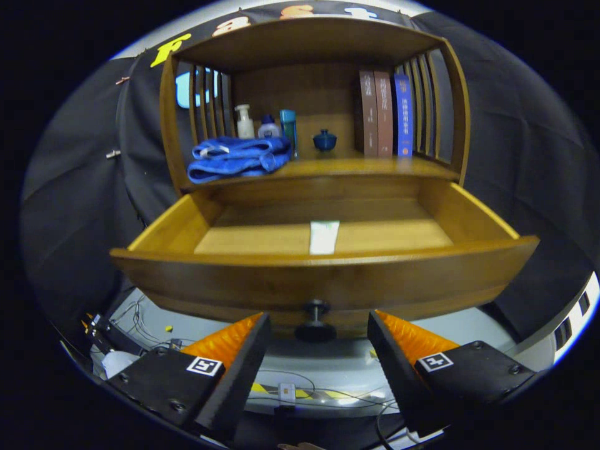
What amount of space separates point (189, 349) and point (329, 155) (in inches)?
19.56

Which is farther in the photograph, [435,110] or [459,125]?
[435,110]

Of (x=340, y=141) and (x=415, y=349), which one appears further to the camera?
(x=340, y=141)

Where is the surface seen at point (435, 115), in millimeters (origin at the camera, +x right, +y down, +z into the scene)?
(283, -279, 308)

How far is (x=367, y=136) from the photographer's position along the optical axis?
43.4 centimetres

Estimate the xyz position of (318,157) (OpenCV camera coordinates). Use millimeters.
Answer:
(41, -184, 457)

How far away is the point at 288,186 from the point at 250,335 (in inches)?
15.74

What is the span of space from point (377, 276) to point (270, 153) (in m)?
0.29

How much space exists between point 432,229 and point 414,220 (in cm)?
4.8

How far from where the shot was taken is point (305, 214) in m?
0.43

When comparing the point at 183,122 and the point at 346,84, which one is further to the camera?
the point at 183,122

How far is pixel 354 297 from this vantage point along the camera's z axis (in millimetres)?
173

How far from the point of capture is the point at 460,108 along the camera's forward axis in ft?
0.70

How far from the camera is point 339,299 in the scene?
6.92 inches

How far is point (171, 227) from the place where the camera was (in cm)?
30.1

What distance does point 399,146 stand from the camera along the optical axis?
1.411ft

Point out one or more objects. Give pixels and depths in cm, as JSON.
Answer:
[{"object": "small dark blue lidded pot", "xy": [324, 140], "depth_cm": 48.8}, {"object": "teal bottle", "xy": [287, 128], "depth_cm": 46.7}, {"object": "drawer", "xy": [323, 285], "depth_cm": 16.7}, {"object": "countertop", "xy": [351, 167], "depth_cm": 33.4}, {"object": "folded blue towel", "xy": [239, 157], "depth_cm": 33.3}, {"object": "white pump bottle", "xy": [244, 122], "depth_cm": 46.8}]

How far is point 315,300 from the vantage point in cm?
17.9
